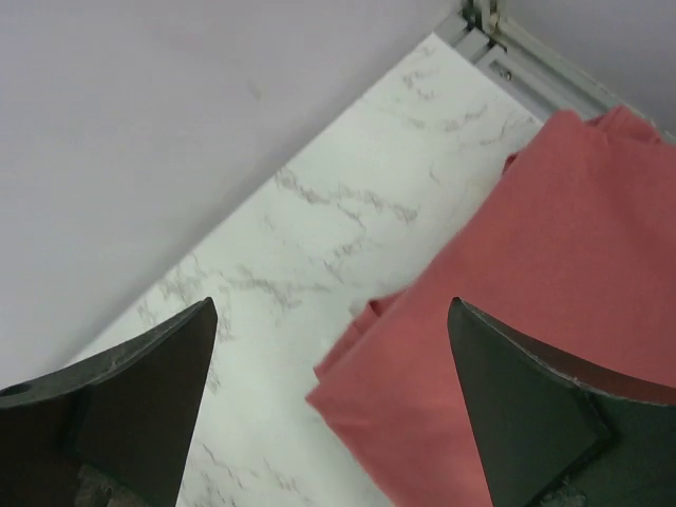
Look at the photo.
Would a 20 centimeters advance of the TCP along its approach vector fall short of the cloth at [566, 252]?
No
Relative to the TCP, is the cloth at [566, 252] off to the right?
Yes
